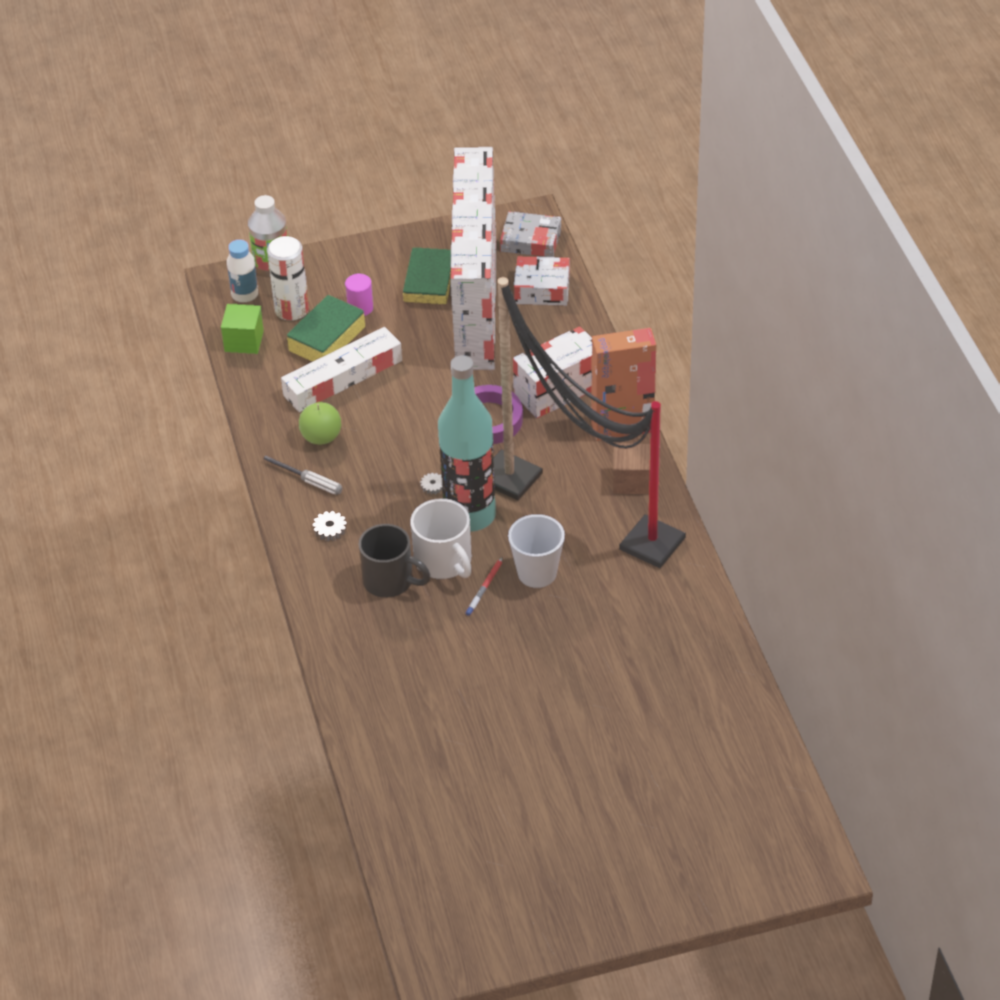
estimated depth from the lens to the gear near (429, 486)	3.72 meters
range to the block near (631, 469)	3.67 meters
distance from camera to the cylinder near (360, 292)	3.95 meters
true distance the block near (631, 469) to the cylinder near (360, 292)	0.57 meters
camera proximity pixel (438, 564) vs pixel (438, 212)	Pixel (438, 564)
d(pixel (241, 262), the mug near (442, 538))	0.61 meters
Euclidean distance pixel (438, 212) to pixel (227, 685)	1.35 meters
